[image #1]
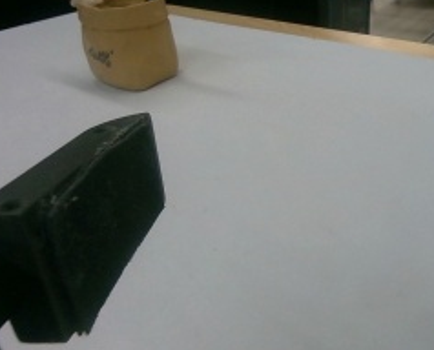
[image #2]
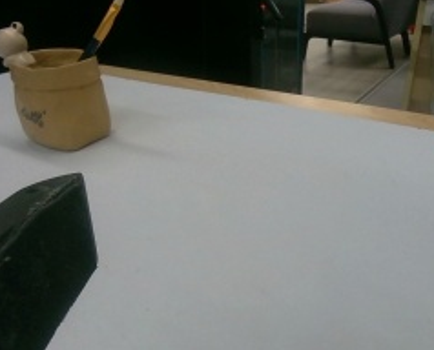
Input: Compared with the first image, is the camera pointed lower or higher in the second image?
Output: Higher.
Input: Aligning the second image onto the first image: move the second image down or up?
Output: Up.
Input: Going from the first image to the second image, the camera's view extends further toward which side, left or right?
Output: Right.
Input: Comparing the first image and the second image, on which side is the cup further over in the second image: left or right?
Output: Left.
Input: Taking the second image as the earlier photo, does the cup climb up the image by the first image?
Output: Yes.
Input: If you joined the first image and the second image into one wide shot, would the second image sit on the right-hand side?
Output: Yes.
